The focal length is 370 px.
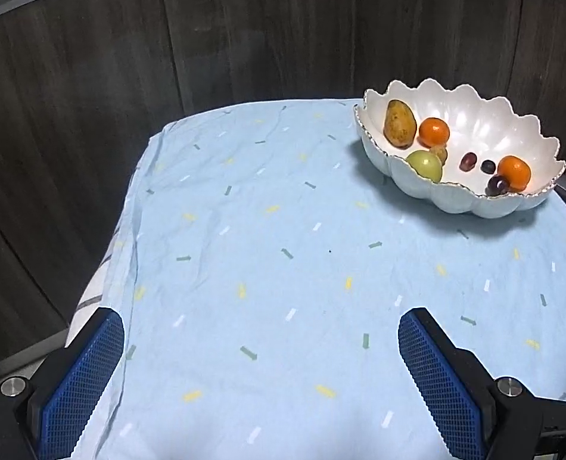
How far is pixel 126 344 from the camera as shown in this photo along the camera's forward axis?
10.91 inches

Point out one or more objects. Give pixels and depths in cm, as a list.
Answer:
- light blue cloth (265, 282): 33.1 cm
- white scalloped bowl (491, 121): 47.0 cm

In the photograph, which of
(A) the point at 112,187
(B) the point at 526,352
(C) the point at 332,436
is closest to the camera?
(C) the point at 332,436

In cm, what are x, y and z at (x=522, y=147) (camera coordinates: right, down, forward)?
(34.2, -11.0, 42.8)

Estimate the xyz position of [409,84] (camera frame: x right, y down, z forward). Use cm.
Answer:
(27.6, -30.6, 70.8)

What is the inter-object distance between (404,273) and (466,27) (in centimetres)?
49.9

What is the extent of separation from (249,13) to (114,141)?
33.3cm

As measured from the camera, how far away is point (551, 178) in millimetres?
345

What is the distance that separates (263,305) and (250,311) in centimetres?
1.2

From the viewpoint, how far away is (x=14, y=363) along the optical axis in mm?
653

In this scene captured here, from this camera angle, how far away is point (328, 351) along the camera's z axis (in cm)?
27.8

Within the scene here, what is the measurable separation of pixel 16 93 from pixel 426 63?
74.1cm

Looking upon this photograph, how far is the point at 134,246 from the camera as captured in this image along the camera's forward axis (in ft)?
1.168

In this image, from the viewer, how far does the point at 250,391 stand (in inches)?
9.99

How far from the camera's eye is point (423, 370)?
9.4cm

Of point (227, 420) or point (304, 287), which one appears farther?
point (304, 287)

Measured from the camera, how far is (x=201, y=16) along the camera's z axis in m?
0.528

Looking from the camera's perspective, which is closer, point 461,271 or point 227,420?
point 227,420
